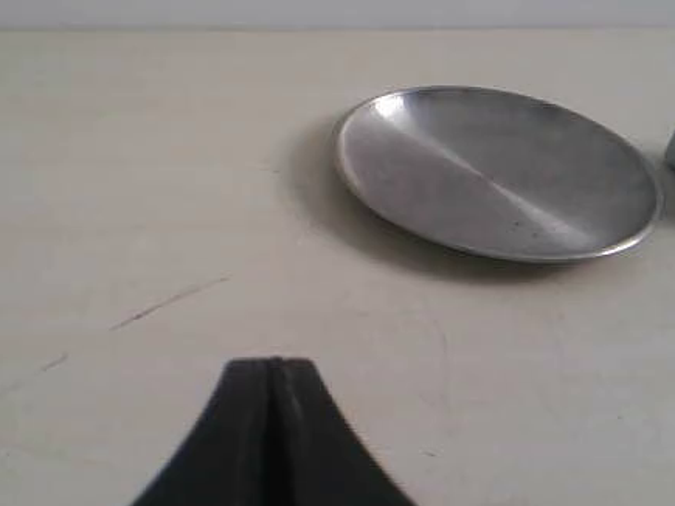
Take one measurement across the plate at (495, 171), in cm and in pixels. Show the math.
True span ≈ 19.0 cm
Edges: (337, 139), (658, 210)
Span in the image = √((658 - 337)² + (210 - 139)²) = 329 px
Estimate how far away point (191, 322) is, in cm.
37.0
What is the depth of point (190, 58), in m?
0.620
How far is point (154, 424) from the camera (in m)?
0.320
